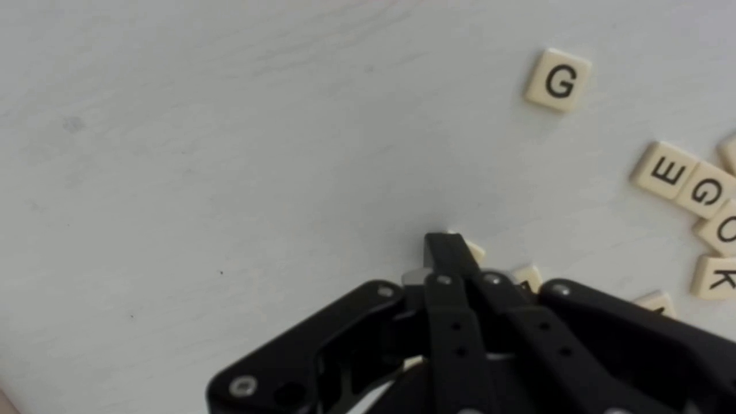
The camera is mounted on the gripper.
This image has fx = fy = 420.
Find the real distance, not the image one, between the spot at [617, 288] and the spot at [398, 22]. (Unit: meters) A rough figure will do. 0.14 metres
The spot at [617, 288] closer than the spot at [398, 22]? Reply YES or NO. NO
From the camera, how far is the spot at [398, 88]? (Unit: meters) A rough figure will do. 0.16 metres
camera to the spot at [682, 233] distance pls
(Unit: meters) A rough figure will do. 0.18 metres
